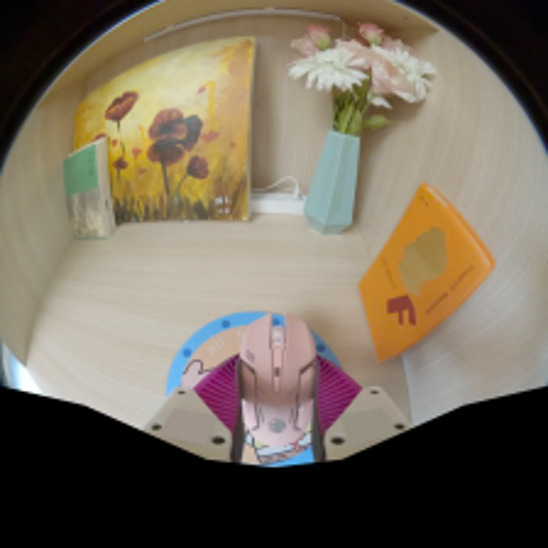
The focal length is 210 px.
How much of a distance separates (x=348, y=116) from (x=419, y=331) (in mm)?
299

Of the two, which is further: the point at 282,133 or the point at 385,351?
the point at 282,133

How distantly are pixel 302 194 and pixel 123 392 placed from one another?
502 mm

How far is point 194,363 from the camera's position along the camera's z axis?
9.15 inches

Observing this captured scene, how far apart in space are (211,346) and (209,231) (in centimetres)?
23.6

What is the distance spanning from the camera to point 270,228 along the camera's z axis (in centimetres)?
41.5

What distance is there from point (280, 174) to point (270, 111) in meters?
0.15

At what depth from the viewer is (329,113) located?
1.098 ft

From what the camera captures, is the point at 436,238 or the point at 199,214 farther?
the point at 199,214

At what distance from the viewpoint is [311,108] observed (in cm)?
33.0

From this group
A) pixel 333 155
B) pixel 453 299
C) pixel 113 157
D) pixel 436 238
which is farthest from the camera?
pixel 113 157

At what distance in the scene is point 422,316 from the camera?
0.18m

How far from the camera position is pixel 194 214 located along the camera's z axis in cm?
40.1

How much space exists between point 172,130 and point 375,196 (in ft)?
1.31

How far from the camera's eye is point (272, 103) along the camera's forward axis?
0.33 m

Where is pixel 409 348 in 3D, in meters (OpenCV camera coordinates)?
(0.182, 0.101, 0.232)

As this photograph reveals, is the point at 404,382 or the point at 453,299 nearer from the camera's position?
the point at 453,299

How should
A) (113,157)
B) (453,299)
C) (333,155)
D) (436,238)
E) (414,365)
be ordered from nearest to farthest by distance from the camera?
(453,299) < (436,238) < (414,365) < (333,155) < (113,157)

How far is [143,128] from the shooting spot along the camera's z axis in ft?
0.92

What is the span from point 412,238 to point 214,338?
0.27 m

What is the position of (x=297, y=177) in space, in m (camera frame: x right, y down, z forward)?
(0.052, -0.217, 0.449)

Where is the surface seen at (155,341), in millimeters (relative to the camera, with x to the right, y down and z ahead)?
(-161, 92, 246)

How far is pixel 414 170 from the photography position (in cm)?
22.1
